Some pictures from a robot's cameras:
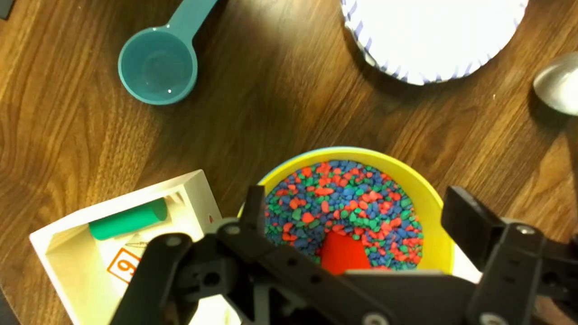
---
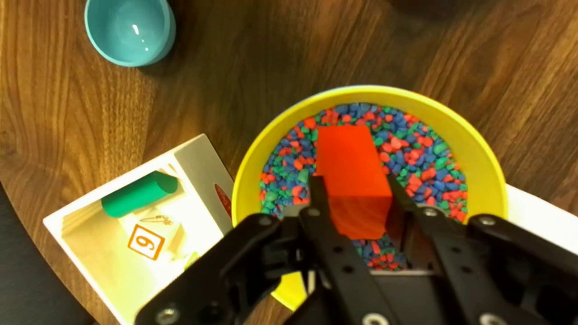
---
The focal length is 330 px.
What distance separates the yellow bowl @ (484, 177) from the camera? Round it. 21 cm.
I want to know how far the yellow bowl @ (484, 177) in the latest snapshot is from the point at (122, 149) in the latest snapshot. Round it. 30 cm.
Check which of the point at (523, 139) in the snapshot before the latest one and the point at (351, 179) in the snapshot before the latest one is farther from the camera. The point at (523, 139) in the snapshot before the latest one.
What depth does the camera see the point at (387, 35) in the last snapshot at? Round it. 25 cm.
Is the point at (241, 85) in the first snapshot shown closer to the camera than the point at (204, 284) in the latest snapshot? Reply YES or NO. NO.
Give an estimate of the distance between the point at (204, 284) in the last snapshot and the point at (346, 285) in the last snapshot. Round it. 4 cm.
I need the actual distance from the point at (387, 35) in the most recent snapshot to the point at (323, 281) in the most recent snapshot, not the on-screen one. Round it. 21 cm.
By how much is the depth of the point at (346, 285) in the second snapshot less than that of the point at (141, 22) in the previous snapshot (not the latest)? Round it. 22 cm.
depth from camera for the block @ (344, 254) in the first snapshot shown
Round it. 26 cm.
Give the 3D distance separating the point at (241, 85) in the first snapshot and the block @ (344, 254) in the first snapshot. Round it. 17 cm.
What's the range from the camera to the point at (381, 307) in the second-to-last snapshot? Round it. 7 cm.
